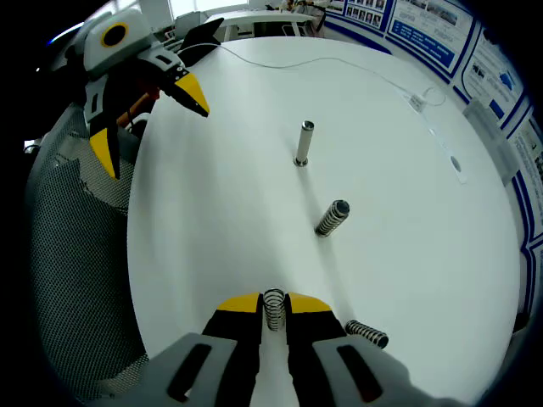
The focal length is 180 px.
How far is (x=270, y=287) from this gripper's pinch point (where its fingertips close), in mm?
29

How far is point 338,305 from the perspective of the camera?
0.145 m

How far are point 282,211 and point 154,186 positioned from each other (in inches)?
6.42

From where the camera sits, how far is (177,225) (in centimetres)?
17.2

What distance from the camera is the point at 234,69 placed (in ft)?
0.983

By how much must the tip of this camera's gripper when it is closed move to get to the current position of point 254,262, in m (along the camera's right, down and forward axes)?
(-0.023, -0.013, 0.035)

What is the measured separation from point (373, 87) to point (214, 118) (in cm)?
35.4

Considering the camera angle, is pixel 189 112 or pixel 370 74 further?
pixel 370 74

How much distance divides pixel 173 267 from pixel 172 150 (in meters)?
0.156

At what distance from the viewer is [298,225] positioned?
174 mm

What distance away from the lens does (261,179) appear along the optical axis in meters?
0.192

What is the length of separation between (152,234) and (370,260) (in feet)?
0.778

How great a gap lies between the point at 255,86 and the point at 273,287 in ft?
1.042

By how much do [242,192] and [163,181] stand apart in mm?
107

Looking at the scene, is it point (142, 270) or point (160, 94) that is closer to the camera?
point (142, 270)

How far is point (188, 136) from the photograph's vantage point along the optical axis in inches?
8.59

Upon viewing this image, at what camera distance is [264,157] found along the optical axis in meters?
0.204

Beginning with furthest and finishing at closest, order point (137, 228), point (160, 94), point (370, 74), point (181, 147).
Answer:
point (370, 74) → point (160, 94) → point (181, 147) → point (137, 228)

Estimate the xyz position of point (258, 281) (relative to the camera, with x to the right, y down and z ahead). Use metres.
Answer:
(-0.015, 0.065, 0.154)

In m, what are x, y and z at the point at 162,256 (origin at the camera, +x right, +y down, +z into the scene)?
(-0.119, 0.049, 0.158)

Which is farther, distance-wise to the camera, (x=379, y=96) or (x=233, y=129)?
(x=379, y=96)

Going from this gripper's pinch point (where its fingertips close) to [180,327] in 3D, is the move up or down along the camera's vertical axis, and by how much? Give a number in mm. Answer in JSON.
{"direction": "down", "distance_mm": 55}

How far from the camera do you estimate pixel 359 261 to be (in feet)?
0.527

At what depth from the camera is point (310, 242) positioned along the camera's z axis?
16.8 cm

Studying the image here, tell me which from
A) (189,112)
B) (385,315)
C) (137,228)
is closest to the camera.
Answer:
(385,315)

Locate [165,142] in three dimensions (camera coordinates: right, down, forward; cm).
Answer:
(-16.1, -10.1, 21.7)

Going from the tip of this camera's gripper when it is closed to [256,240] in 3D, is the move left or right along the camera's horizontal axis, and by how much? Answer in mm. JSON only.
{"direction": "left", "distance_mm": 21}
